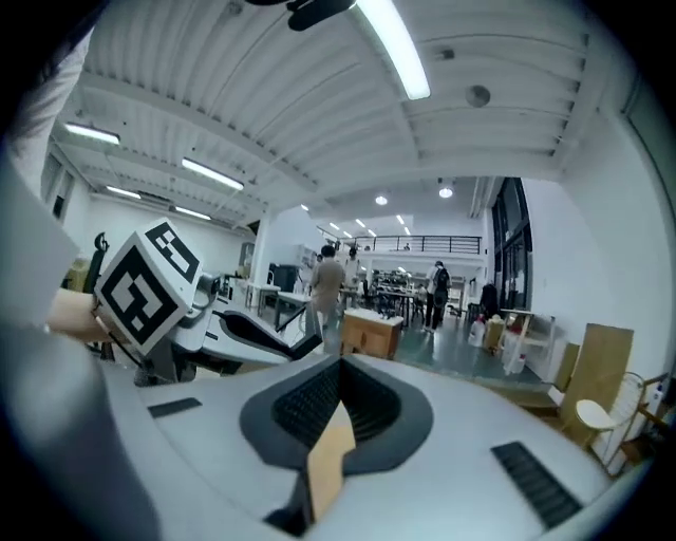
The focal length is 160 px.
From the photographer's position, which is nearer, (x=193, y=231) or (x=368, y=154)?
(x=368, y=154)

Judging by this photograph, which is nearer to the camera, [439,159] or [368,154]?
[439,159]

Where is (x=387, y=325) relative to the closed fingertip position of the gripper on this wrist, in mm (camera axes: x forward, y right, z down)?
(1440, 469, 463)

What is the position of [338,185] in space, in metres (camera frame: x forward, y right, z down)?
(2.512, -0.045, -1.510)

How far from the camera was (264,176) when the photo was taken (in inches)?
106.02

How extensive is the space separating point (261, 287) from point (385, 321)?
101.35 inches

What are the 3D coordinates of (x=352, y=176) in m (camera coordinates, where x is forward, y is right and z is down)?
(2.353, 0.178, -1.575)

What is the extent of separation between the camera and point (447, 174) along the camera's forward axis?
168.0 cm

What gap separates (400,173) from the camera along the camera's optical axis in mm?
1914

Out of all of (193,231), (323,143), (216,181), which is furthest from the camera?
(193,231)

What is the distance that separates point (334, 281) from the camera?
7.128 feet

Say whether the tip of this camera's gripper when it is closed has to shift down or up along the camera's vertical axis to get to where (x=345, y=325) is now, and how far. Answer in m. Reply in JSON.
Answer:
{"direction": "down", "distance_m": 0.548}

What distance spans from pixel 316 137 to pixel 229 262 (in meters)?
4.444

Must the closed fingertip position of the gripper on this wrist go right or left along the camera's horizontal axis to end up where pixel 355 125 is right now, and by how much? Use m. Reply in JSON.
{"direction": "right", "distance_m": 0.173}

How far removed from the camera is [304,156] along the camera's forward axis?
6.948ft

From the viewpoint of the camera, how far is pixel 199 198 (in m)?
3.408

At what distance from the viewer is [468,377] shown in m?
1.268

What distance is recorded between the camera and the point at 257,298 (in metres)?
3.533

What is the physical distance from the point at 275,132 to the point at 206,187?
7.708 feet

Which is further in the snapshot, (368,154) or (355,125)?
(368,154)

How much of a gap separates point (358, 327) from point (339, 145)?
7.709ft

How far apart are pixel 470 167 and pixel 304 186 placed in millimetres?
2572

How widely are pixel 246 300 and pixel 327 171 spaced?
3288mm

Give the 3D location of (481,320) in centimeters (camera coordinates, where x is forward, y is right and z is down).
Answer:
(237.2, 259.8, 85.3)

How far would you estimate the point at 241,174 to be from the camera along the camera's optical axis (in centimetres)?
260.2

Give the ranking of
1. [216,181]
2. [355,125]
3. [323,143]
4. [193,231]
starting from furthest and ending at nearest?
1. [193,231]
2. [216,181]
3. [323,143]
4. [355,125]

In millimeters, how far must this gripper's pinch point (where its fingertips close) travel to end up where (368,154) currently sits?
2562
